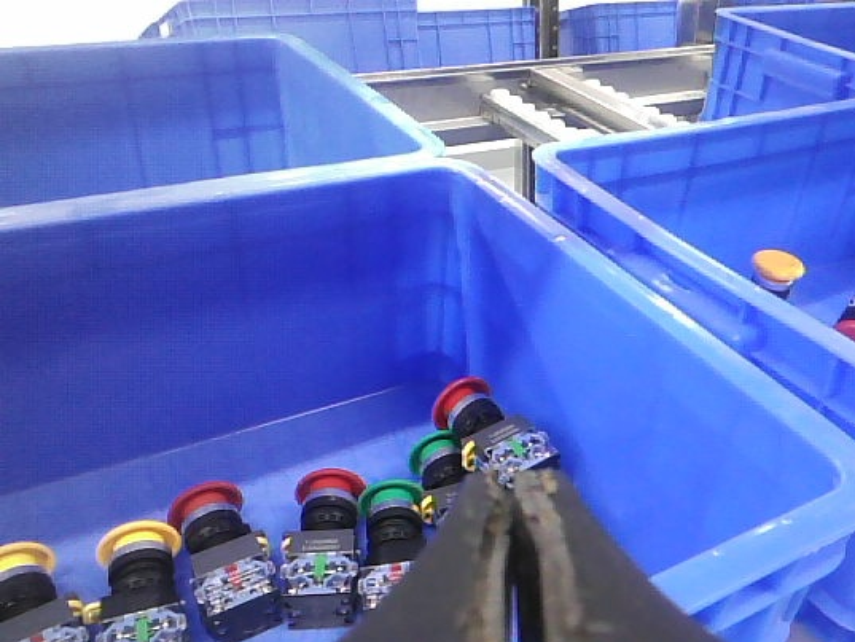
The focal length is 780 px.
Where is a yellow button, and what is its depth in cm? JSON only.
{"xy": [780, 266], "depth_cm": 58.3}
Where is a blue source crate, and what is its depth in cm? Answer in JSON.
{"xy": [245, 330], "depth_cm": 45.6}
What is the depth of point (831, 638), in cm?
38.2
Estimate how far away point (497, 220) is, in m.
0.442
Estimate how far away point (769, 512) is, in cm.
30.5
